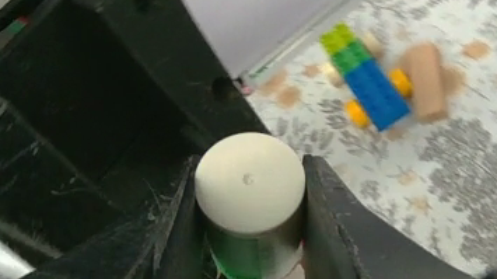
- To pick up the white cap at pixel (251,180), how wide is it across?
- approximately 2.2 cm
